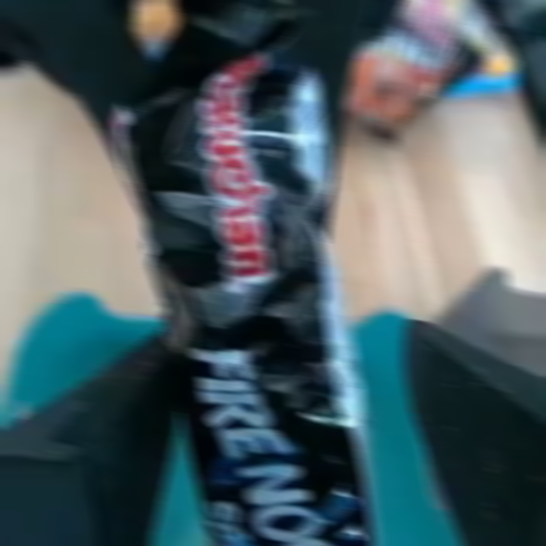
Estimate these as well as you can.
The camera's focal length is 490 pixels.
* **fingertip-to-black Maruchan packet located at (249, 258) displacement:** left 0.9 cm, up 2.8 cm and back 1.4 cm
